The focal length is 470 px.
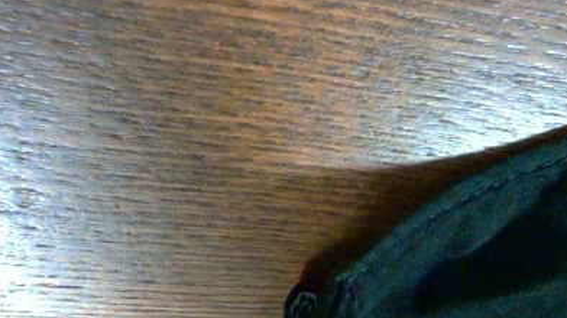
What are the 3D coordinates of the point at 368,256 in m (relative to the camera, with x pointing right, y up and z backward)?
(0.016, -0.018, -0.084)

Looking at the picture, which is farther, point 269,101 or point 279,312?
point 279,312

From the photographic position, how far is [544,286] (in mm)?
92

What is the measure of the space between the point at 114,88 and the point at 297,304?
51 millimetres

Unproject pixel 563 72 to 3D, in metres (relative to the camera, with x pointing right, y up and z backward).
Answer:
(0.042, 0.013, -0.067)

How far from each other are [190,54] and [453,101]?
0.039 meters

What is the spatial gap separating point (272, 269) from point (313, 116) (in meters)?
0.032

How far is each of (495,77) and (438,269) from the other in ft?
0.129

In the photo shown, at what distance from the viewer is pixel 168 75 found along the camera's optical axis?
0.068m

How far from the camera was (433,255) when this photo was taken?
8.6 centimetres

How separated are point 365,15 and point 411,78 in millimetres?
11

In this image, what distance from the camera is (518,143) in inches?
2.96

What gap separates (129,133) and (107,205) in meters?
0.014

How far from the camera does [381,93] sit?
0.068 metres

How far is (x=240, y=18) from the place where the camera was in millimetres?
64

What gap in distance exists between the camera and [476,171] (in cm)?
7.8

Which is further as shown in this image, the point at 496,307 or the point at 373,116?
the point at 496,307

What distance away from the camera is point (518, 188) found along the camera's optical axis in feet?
0.265

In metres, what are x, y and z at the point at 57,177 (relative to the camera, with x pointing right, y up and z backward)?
(-0.035, -0.003, -0.076)

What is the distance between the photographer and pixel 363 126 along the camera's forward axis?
2.77 inches
